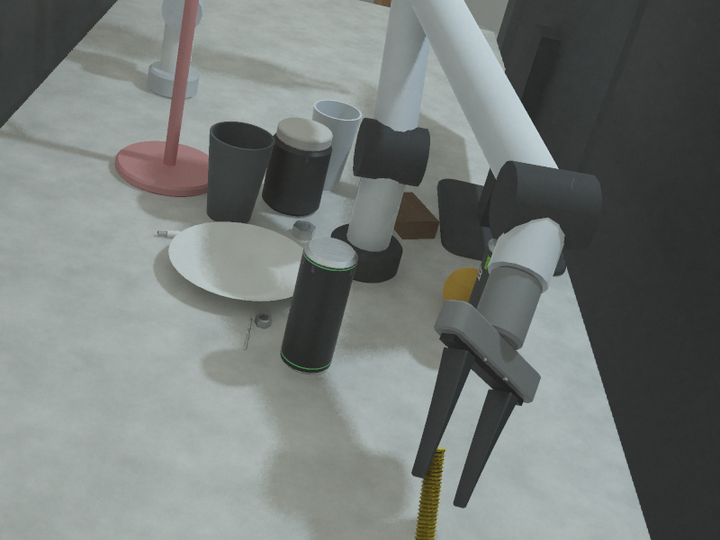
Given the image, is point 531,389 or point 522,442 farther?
point 522,442

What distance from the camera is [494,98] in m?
0.890

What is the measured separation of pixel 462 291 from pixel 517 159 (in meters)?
0.298

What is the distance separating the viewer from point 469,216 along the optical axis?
1347 mm

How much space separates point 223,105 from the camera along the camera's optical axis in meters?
1.512

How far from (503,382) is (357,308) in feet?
1.144

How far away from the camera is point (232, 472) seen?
0.834 m

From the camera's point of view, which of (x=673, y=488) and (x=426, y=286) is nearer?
(x=426, y=286)

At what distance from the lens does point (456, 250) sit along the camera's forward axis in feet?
4.125

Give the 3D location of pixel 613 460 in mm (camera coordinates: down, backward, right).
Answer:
(189, -967, 252)

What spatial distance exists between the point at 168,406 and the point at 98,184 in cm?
42.6

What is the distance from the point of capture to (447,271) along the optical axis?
1221 millimetres

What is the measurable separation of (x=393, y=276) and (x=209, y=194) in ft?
0.809

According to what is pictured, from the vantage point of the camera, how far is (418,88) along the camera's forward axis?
109.4cm

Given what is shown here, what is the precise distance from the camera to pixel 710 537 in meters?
1.176

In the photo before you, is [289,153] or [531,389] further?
[289,153]

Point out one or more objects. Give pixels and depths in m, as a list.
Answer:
- plate [238, 260]: 1.123 m
- cup [236, 169]: 1.147 m
- nut [303, 230]: 1.198 m
- block [415, 220]: 1.262 m

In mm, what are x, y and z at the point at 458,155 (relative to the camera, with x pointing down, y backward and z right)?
(-183, -1554, 157)
